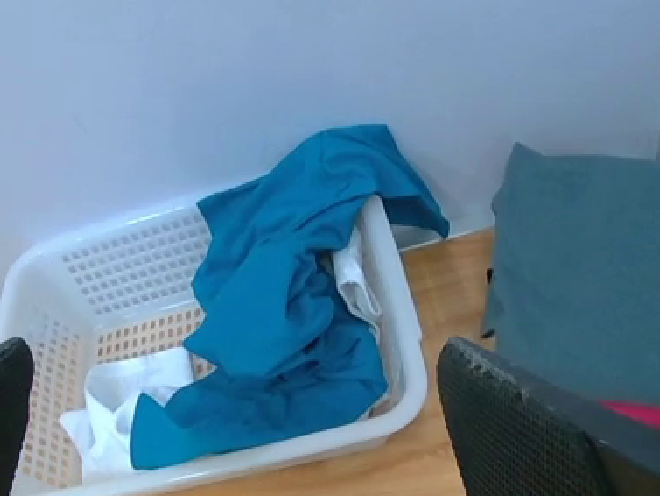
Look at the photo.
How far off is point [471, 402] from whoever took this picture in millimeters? 133 millimeters
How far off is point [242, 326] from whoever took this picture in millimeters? 481 millimeters
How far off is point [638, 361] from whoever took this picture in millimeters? 434 millimeters
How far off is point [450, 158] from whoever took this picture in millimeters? 620 millimeters
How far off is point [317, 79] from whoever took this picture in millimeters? 535 millimeters
